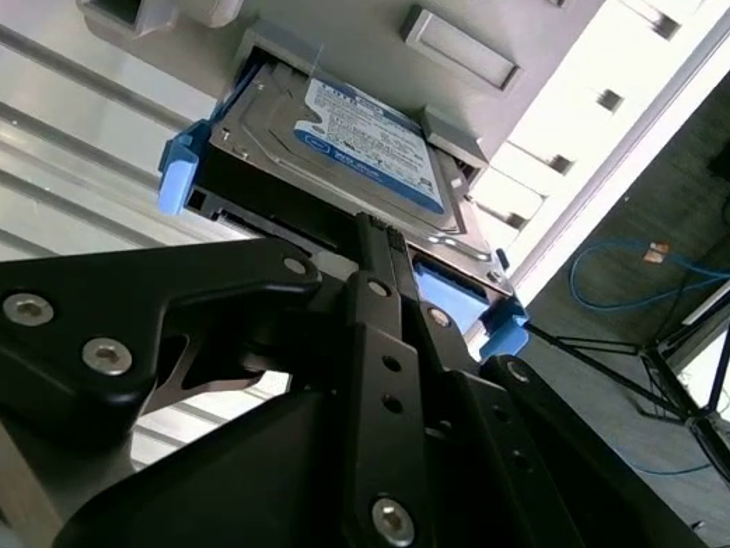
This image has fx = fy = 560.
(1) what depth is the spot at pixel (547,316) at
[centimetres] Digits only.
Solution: 137.3
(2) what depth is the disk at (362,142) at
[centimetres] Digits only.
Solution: 21.0
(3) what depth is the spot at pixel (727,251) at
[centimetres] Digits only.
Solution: 127.3
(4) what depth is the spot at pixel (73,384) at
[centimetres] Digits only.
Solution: 6.6
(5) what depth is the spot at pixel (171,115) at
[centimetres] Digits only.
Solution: 29.5
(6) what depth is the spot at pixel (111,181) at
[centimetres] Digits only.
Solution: 31.4
